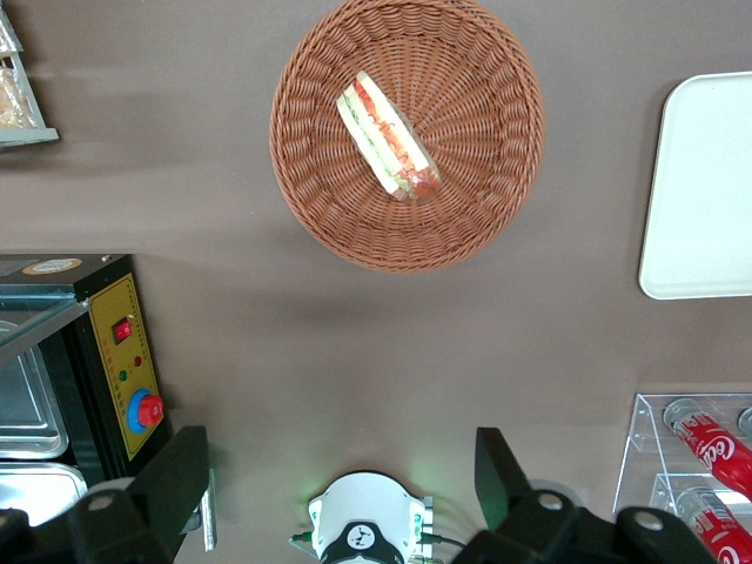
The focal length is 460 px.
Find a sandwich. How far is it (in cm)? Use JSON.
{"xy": [388, 138], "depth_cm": 44.2}
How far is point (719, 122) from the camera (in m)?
0.52
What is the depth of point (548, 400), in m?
0.66
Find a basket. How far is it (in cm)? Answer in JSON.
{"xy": [470, 200], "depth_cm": 54.5}
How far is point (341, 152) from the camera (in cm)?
53.7
